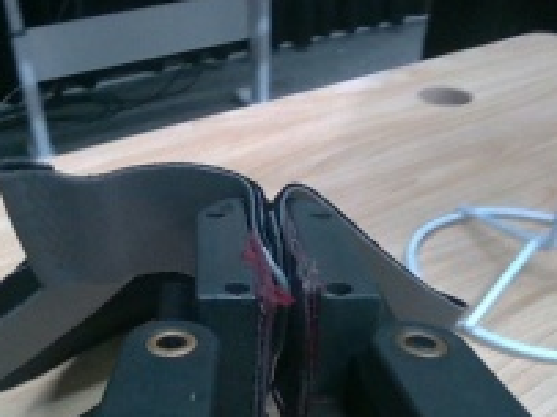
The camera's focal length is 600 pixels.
The spot at (360, 61) sits deeper in the scene than the spot at (366, 360), by 2.4 meters.
In camera coordinates, the spot at (12, 86) has a depth of 2.1 meters.
The distance from the camera to the spot at (311, 100) comes out to 0.6 meters.
The spot at (371, 50) is at a depth of 2.6 meters.
The distance of the spot at (157, 415) from the spot at (311, 100) is about 0.6 meters.
The distance from the spot at (366, 360) to the spot at (366, 39) is 2.8 meters.
Measured from the camera, the farther of the spot at (157, 415) and the spot at (366, 39) is the spot at (366, 39).
